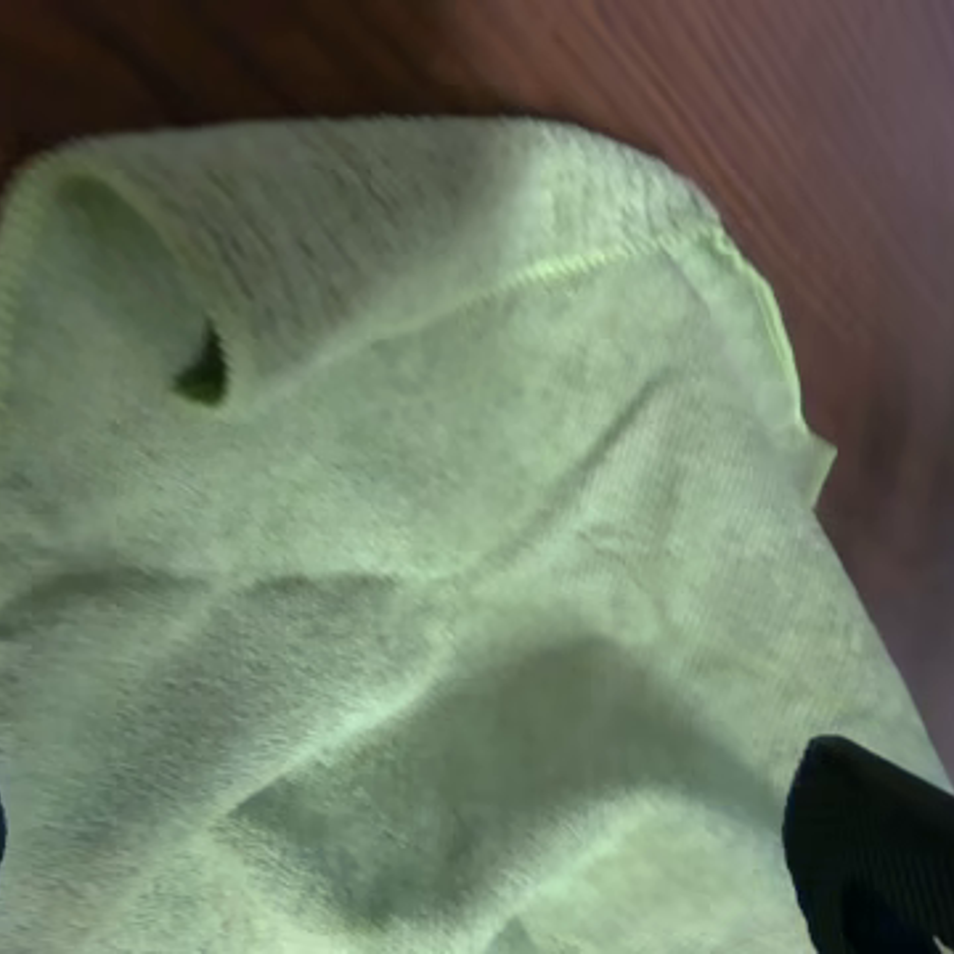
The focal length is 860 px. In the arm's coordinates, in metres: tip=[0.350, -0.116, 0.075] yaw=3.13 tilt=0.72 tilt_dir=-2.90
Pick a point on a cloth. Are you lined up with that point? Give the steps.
Cloth: at (404, 634)
Spot straight below the gripper: (75, 560)
Error right in the picture ≈ 0.077 m
Error up in the picture ≈ -0.037 m
Picture right, in the arm's axes = (cos(yaw), sin(yaw)) = (cos(3.13), sin(3.13)) = (-1.000, 0.012)
Picture up, in the arm's axes = (-sin(yaw), cos(yaw)) = (-0.012, -1.000)
Move = error right * picture right + error up * picture up = 0.077 * (-1.000, 0.012) + (-0.037) * (-0.012, -1.000) = (-0.077, 0.038) m
New position = tip + move = (0.350, -0.116) + (-0.077, 0.038) = (0.273, -0.078) m
Distance to move = sqrt((-0.077)^2 + 0.038^2) = 0.086 m
Lined up (within 0.02 m)? 0.086 >= 0.02, so no
